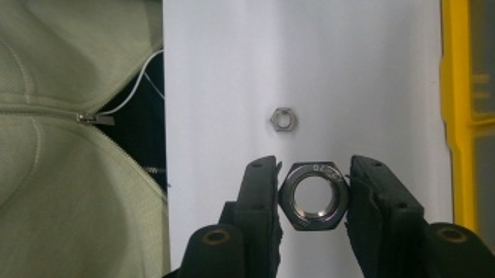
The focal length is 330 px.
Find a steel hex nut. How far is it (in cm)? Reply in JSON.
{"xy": [305, 219], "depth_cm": 9.2}
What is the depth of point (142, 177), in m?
0.304
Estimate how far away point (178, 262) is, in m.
0.291
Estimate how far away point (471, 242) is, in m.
0.067
